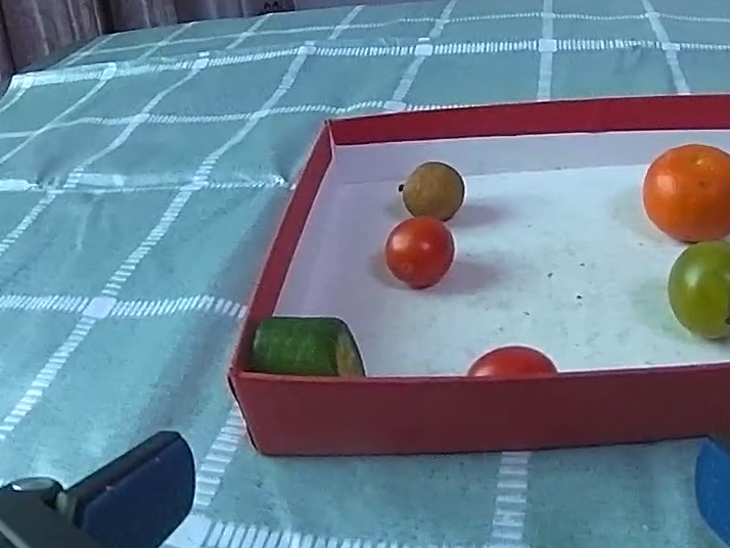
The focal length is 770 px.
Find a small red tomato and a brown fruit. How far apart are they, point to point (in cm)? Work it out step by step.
Small red tomato: at (418, 255), depth ~ 28.4 cm
Brown fruit: at (436, 190), depth ~ 32.2 cm
Difference across the image ~ 2.8 cm
Depth difference = 32.2 - 28.4 = 3.8 cm
Distance = sqrt(difference across the image**2 + depth difference**2) = sqrt(2.8**2 + 3.8**2) = 4.7 cm
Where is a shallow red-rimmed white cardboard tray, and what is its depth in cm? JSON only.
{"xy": [560, 268], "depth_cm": 29.6}
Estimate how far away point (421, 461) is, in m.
0.221
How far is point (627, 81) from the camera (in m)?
0.477
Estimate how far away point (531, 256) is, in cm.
30.6
